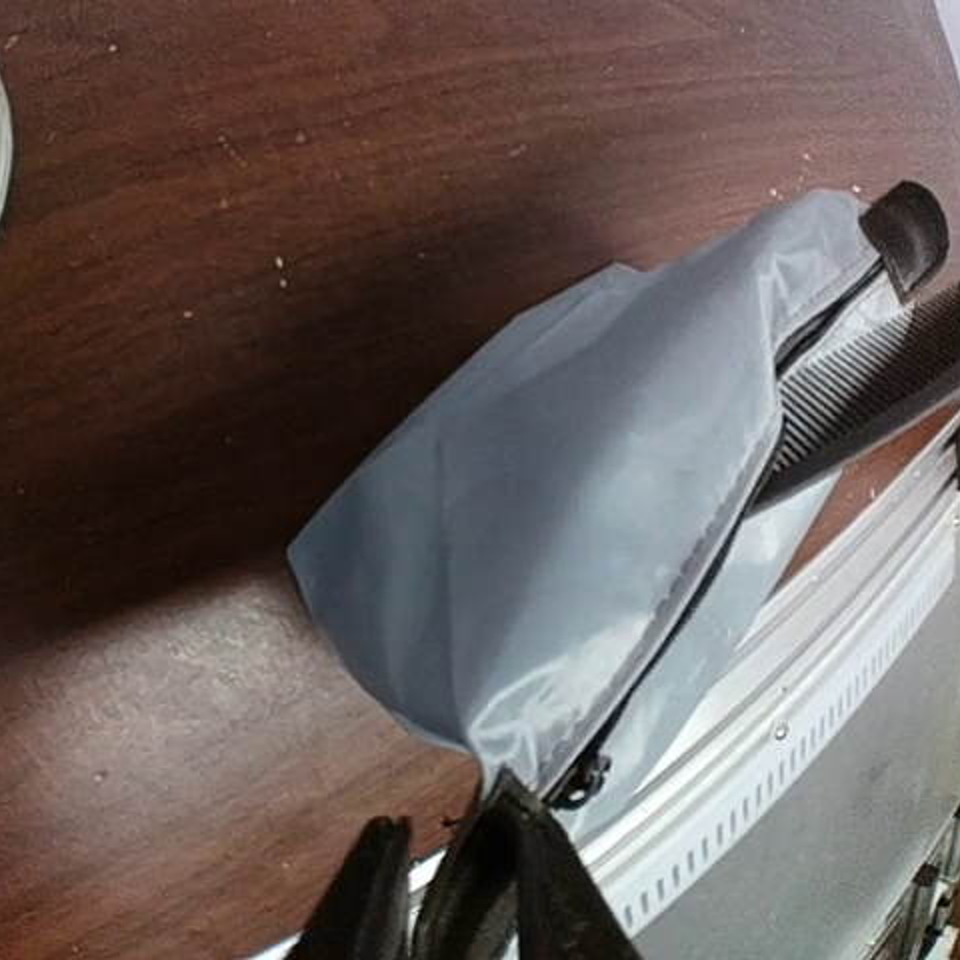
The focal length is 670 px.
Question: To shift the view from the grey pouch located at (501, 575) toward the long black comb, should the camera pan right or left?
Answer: right

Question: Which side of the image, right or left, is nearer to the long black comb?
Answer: right

